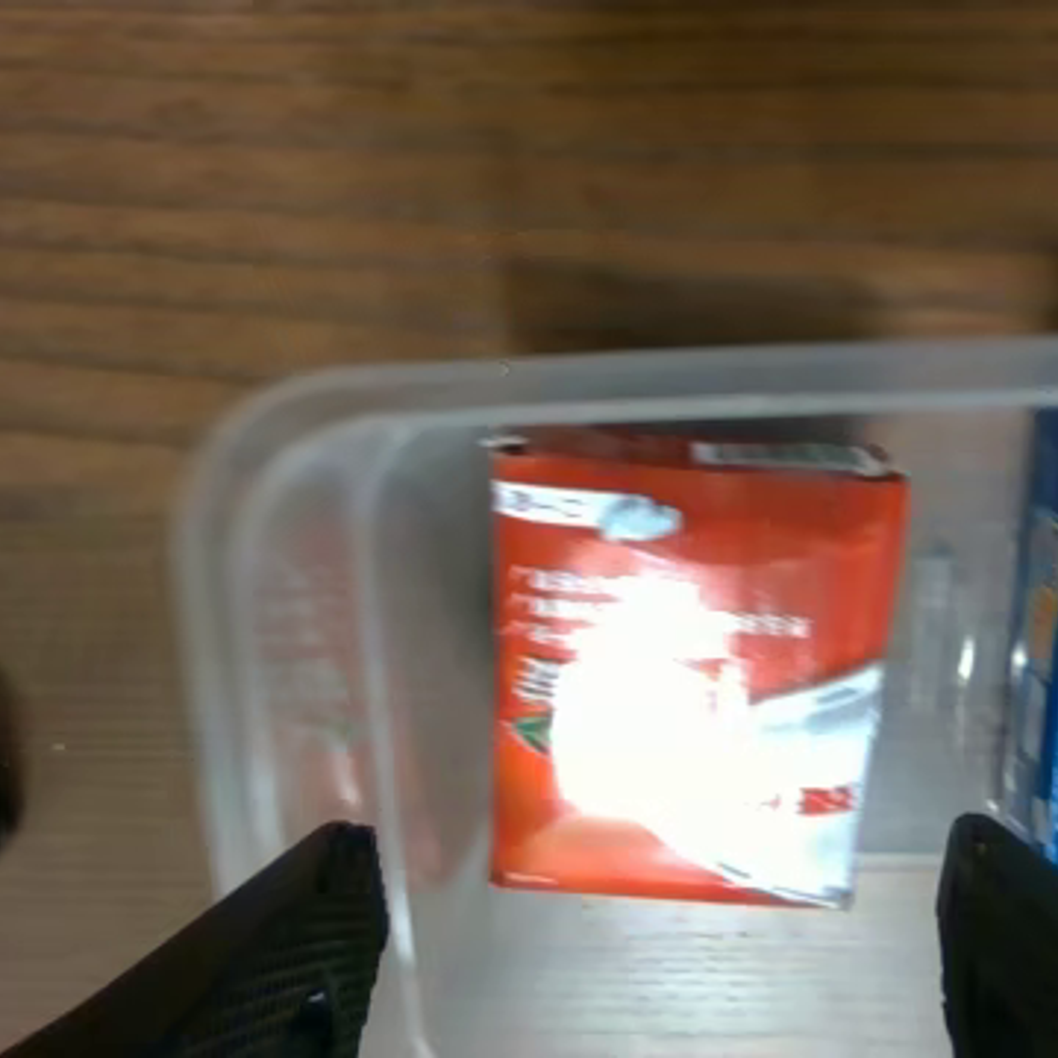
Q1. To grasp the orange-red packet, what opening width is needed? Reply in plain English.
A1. A grasp on the orange-red packet requires a jaw opening of about 6.7 centimetres.

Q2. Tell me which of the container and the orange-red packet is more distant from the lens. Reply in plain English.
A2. As for the container and the orange-red packet, the farther away is the container.

